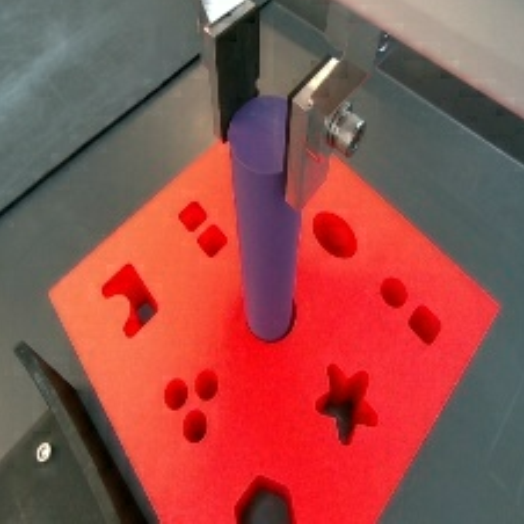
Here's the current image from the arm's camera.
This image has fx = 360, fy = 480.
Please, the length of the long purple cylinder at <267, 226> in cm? 13 cm
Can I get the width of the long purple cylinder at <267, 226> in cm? 3 cm
